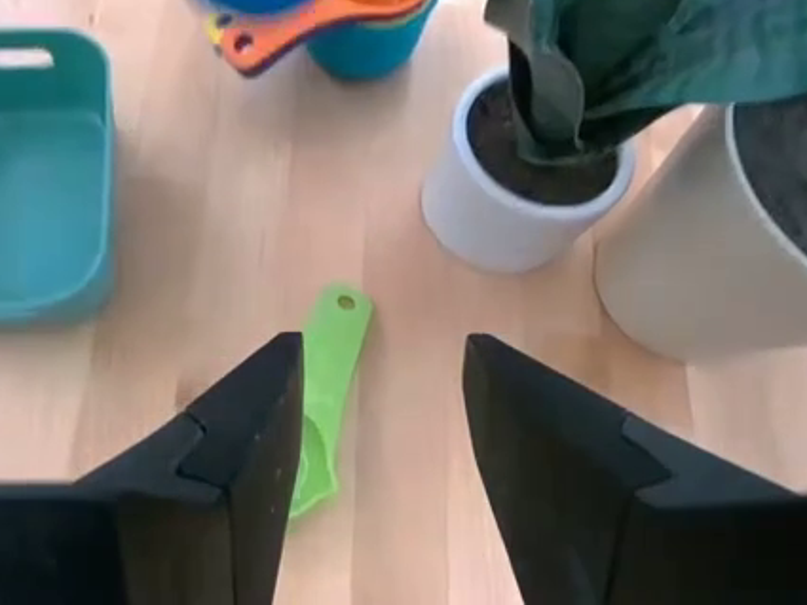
Tell me whether the white pot at (506,232) sits left of the fingers.
A) No
B) Yes
A)
How far am I from the light blue cup at (365,48), measured at the fingertips?
A) 639 mm
B) 305 mm
B)
In this picture, how far from the camera is the white pot at (506,232)?
A) 538 mm
B) 320 mm
B)
